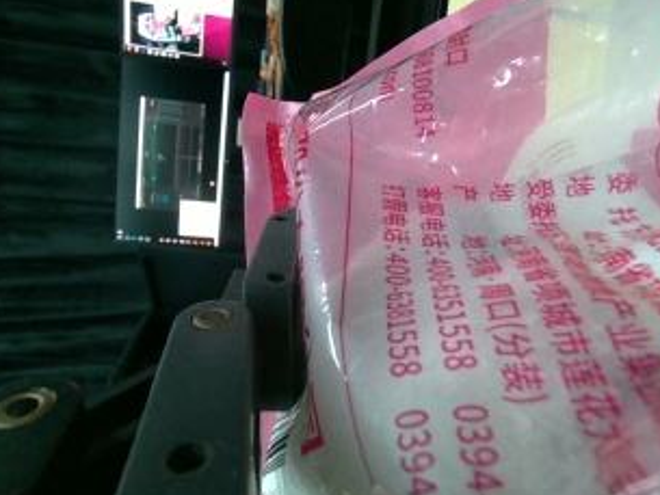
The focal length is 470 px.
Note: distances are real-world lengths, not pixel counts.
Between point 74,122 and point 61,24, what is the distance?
32.8cm

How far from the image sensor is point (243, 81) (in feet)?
4.880

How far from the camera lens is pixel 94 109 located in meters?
1.692

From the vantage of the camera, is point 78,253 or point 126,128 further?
point 78,253

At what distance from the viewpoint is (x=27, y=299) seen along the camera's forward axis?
1754 millimetres

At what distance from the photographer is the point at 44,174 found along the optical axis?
1.705m

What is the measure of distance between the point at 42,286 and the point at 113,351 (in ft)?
1.148

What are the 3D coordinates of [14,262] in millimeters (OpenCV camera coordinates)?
(-1148, 55, 1733)

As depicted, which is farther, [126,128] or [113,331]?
[113,331]

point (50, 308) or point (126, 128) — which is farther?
point (50, 308)

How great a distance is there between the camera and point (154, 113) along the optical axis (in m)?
1.465

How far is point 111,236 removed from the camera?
1.744 meters

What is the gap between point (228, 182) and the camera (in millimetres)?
1522

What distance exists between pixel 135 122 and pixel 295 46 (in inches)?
26.06

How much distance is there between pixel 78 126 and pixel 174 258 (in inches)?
23.17

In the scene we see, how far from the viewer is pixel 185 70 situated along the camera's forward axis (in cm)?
145.8

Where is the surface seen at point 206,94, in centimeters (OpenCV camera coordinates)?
(-38.3, -48.0, 147.6)

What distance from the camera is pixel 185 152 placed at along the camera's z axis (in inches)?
58.59

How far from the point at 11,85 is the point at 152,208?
2.364 ft

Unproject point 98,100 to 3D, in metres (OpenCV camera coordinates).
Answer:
(-0.823, -0.525, 1.689)

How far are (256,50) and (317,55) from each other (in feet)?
1.563
